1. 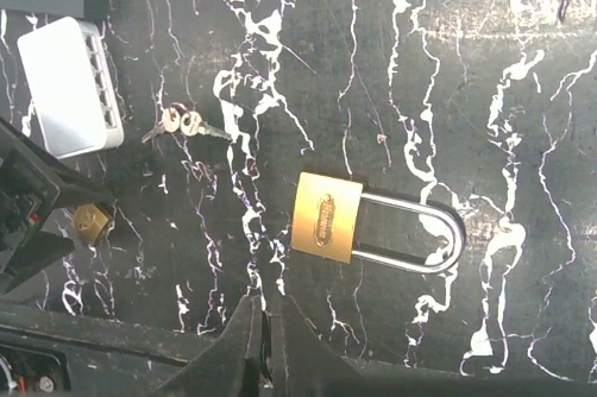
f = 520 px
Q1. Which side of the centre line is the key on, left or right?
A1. Left.

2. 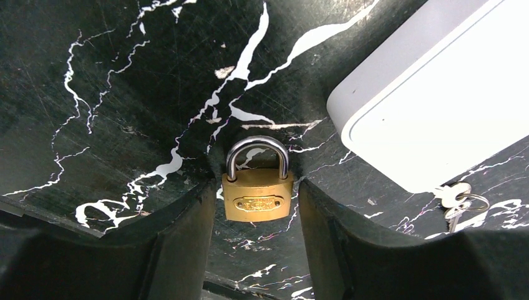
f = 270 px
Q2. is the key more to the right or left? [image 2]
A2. Right.

